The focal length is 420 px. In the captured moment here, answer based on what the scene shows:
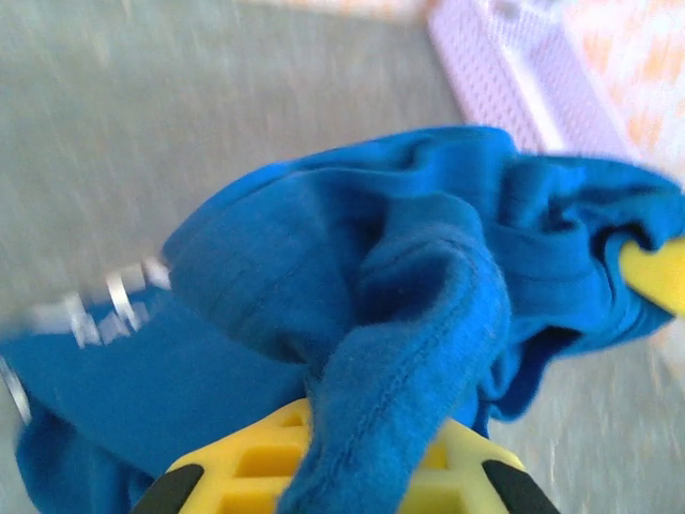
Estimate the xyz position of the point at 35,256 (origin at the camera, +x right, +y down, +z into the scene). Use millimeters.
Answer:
(-177, -1, 244)

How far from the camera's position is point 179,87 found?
33.8 cm

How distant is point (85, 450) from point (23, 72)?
0.246 m

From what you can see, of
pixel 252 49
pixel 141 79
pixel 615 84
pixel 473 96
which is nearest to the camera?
pixel 141 79

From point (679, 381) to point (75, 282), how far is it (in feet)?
2.443

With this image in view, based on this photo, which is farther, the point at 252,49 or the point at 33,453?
the point at 252,49

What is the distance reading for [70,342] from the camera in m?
0.233

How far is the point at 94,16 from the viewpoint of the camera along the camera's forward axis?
0.322 meters

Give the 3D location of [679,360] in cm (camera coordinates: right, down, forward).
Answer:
(53.2, 15.9, 65.0)

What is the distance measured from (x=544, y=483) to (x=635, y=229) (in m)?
0.327

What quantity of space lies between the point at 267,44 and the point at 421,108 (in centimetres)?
19.6

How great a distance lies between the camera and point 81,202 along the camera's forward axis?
0.880 ft

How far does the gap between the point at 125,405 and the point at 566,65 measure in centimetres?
75.1

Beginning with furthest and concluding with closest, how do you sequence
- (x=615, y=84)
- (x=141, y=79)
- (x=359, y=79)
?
(x=615, y=84) > (x=359, y=79) > (x=141, y=79)

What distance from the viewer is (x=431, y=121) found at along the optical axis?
0.504 metres

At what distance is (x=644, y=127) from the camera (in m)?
0.617

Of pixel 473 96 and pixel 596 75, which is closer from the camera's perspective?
pixel 473 96

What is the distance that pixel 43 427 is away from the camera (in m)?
0.211

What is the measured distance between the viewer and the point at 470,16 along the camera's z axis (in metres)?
0.518

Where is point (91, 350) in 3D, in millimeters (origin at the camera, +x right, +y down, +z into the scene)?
(-136, 51, 232)

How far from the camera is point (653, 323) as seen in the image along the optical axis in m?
0.184

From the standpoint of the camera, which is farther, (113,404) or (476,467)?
(113,404)

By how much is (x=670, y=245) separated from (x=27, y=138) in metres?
0.347
